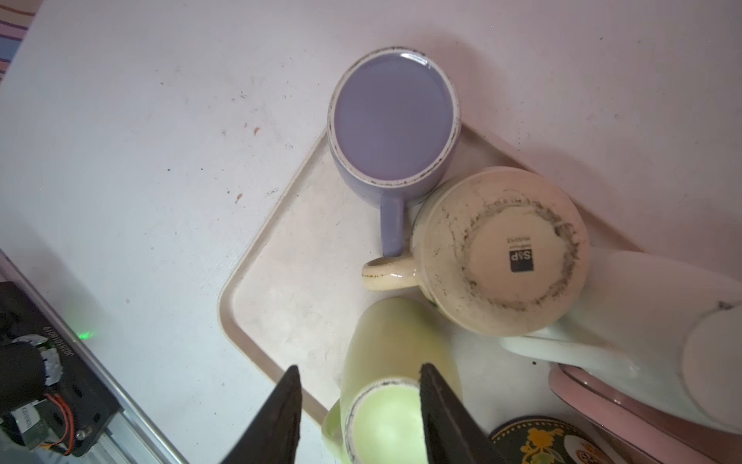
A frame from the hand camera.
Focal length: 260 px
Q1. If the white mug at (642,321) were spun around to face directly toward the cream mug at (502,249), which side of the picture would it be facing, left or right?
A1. left

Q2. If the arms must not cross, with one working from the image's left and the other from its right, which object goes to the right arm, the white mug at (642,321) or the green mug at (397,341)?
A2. the white mug

